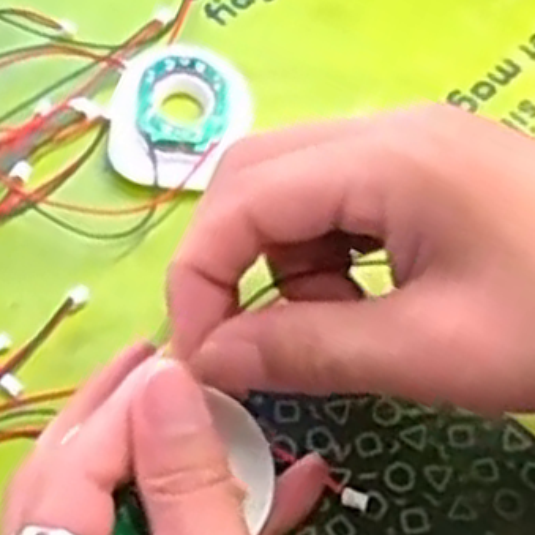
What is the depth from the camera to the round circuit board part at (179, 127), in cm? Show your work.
Edges: (183, 44), (183, 191)
True size parallel to the image plane ≈ 5.2 cm
Size in the image = 191 − 44 = 147 px
Focal length ≈ 1140 px
Depth = focal length × true size ÷ size in the image = 1140 × 5.2 ÷ 147 = 40.3 cm
